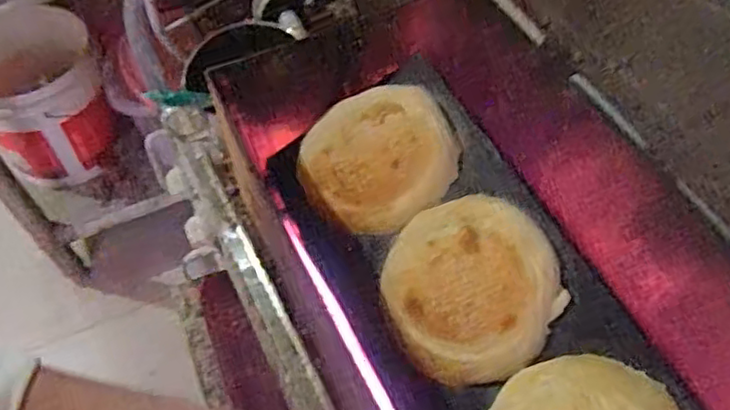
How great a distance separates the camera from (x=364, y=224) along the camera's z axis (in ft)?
1.921

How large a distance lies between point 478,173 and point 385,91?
4.82 inches

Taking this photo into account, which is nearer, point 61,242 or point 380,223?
point 380,223

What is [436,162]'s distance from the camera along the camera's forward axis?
57.4 cm

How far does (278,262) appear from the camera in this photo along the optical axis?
0.677 m

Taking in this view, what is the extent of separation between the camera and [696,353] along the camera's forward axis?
56.6 cm

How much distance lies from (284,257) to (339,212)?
10.5cm

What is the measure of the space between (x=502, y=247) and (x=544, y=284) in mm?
42

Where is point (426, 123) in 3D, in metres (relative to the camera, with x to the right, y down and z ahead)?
(0.054, -0.072, 0.588)

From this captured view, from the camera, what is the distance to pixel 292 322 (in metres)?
0.664

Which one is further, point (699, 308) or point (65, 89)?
point (65, 89)

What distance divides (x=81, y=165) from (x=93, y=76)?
0.201m

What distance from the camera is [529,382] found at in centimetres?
47.5

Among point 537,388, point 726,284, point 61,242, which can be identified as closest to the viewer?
point 537,388

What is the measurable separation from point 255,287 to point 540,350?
316 millimetres

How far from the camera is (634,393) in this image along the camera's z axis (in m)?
0.446

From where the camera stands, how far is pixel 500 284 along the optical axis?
496mm

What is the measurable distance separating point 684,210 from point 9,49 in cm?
115.3

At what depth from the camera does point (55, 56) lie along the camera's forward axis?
3.967 feet

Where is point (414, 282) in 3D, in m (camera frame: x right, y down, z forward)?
(0.039, 0.062, 0.528)

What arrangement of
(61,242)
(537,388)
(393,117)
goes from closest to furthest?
(537,388), (393,117), (61,242)

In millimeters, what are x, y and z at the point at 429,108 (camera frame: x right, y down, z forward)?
(58, -87, 595)
